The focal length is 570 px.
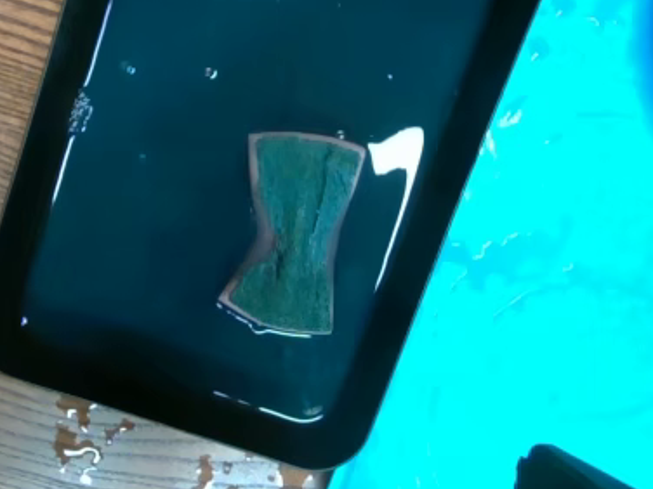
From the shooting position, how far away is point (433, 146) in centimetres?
29.0

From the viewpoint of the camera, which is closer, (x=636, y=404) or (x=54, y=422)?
(x=54, y=422)

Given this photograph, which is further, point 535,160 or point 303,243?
point 535,160

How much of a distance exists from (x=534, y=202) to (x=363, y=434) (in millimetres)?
145

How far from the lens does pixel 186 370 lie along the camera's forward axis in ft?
0.92

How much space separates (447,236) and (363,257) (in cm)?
4.4

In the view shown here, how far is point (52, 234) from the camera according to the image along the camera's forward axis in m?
0.26

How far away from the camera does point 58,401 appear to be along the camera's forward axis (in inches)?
10.85

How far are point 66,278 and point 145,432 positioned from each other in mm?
92

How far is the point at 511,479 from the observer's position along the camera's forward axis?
1.040ft

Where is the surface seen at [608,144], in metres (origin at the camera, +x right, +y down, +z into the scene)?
(0.140, -0.050, 0.307)

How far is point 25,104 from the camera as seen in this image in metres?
0.26

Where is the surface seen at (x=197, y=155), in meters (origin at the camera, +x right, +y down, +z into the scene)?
(-0.063, -0.043, 0.271)

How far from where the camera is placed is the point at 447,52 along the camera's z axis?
11.28 inches

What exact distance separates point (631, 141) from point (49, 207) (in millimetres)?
292

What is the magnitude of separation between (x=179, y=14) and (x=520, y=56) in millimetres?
166

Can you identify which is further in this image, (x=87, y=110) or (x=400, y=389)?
(x=400, y=389)

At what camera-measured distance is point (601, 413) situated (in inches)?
12.60

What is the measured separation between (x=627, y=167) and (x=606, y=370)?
0.11 meters

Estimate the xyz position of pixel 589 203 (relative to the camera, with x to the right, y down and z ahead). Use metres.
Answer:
(0.132, -0.020, 0.308)

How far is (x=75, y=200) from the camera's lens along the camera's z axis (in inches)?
10.34
